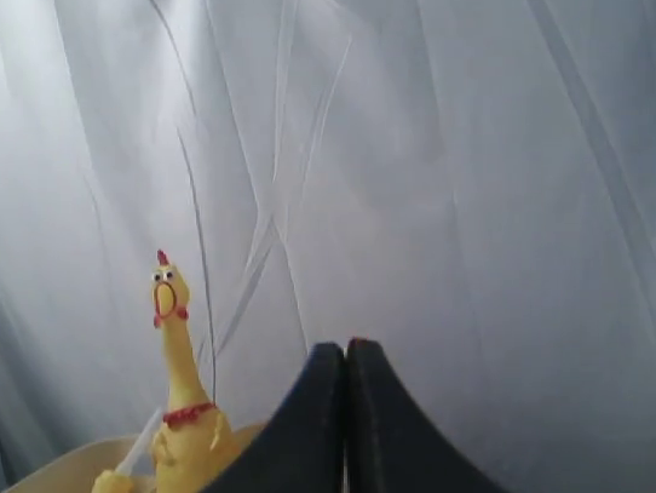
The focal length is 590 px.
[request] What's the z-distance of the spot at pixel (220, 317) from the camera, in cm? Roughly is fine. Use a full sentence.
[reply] In this image, the depth of the spot at pixel (220, 317) is roughly 90 cm.
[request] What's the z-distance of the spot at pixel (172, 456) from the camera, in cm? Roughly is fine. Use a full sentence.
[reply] In this image, the depth of the spot at pixel (172, 456) is roughly 54 cm.
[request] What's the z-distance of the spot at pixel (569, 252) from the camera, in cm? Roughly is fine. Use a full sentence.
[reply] In this image, the depth of the spot at pixel (569, 252) is roughly 74 cm.
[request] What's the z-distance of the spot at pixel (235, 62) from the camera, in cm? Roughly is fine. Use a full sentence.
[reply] In this image, the depth of the spot at pixel (235, 62) is roughly 83 cm.
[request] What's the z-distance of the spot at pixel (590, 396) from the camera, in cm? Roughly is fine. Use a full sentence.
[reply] In this image, the depth of the spot at pixel (590, 396) is roughly 76 cm.
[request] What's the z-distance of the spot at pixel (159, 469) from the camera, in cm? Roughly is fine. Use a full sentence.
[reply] In this image, the depth of the spot at pixel (159, 469) is roughly 54 cm.
